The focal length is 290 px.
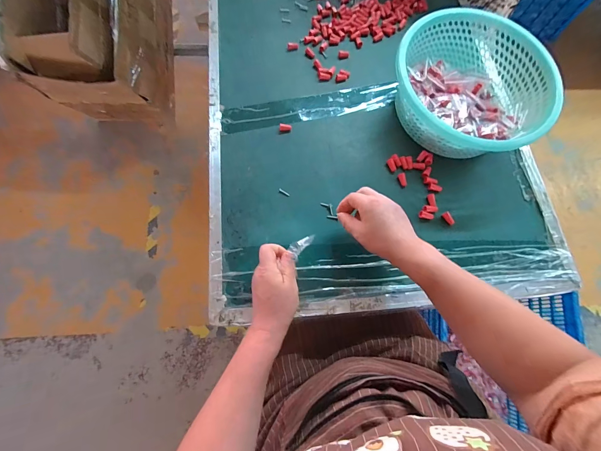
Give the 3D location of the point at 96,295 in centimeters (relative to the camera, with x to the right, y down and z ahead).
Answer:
(-82.1, 27.9, 114.2)

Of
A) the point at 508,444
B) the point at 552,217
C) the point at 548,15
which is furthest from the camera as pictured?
the point at 548,15

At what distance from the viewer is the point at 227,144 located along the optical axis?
21.57 inches

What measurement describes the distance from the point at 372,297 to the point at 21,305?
141.1 cm

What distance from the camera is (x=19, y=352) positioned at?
3.447 ft

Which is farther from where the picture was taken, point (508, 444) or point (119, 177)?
point (119, 177)

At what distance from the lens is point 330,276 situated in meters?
0.47

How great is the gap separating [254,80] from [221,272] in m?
0.40

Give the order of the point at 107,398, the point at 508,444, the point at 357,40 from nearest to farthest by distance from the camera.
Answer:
1. the point at 508,444
2. the point at 357,40
3. the point at 107,398

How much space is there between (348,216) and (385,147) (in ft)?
0.67

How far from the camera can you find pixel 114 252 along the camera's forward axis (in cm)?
120.2

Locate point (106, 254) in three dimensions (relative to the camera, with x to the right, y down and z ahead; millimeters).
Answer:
(-817, 121, 1198)

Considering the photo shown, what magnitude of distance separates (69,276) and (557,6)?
2.73 m

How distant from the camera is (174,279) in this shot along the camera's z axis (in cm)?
121.8

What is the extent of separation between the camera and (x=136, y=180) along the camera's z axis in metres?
1.27

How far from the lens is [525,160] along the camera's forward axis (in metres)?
0.57

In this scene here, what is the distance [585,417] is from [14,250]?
1727 millimetres

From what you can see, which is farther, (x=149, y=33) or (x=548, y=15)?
(x=548, y=15)

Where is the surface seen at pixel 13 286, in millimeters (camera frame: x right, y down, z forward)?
(-1175, 250, 1157)

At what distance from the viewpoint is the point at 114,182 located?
4.172 feet

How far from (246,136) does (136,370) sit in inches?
40.12

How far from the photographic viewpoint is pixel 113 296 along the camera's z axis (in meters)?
1.14

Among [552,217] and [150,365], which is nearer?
[552,217]
